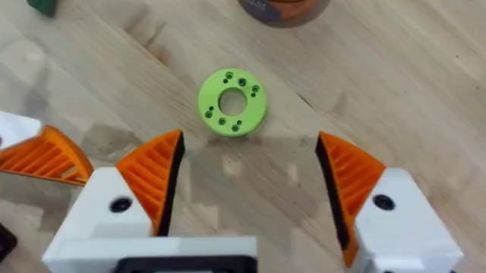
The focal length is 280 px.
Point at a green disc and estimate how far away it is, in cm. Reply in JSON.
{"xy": [230, 79], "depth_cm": 35.9}
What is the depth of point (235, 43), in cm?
38.2
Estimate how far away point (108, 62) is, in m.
0.371
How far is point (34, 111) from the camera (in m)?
0.363
